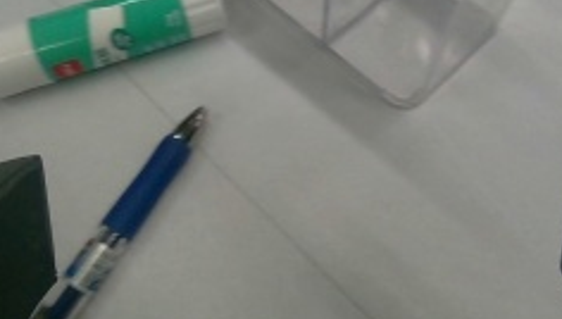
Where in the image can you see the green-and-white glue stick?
(x=91, y=32)
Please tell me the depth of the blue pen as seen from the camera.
0.165 meters
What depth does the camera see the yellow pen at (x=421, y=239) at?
can't see any yellow pen
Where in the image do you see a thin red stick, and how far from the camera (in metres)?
not in view
